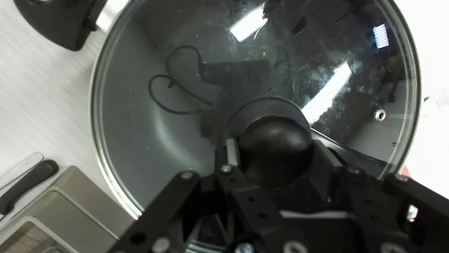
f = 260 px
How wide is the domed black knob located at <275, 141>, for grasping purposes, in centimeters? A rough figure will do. Maybe 4 cm.
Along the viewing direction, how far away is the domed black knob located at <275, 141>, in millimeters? It's about 147 mm away.
